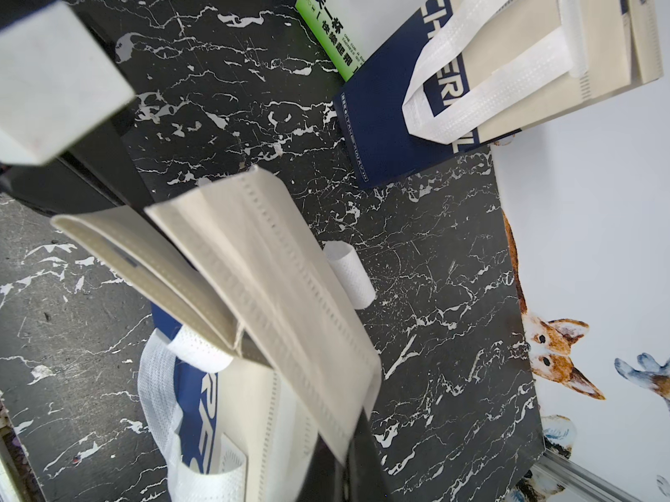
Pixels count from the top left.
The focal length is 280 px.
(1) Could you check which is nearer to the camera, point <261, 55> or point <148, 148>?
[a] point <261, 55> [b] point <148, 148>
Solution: b
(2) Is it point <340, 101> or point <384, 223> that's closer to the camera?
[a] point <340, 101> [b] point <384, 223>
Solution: a
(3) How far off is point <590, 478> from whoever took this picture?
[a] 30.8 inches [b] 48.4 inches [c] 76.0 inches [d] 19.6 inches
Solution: d
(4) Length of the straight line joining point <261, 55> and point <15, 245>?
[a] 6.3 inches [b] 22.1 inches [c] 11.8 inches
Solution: c
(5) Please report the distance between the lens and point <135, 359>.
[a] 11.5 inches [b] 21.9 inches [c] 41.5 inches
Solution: a
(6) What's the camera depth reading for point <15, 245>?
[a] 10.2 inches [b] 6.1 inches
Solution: a
